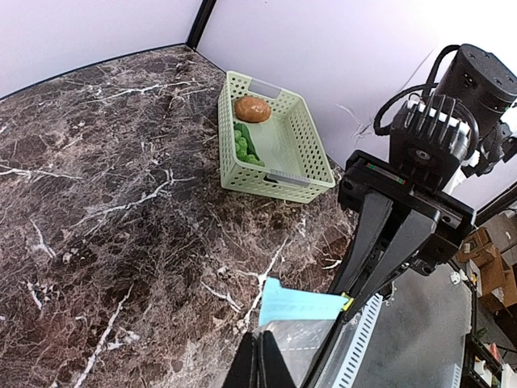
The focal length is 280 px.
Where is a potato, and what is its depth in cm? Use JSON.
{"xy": [252, 109], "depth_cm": 60.6}
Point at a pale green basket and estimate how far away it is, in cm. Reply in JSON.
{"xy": [305, 163], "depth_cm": 59.5}
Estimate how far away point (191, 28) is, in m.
0.768
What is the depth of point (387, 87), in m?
0.602
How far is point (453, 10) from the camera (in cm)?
41.2
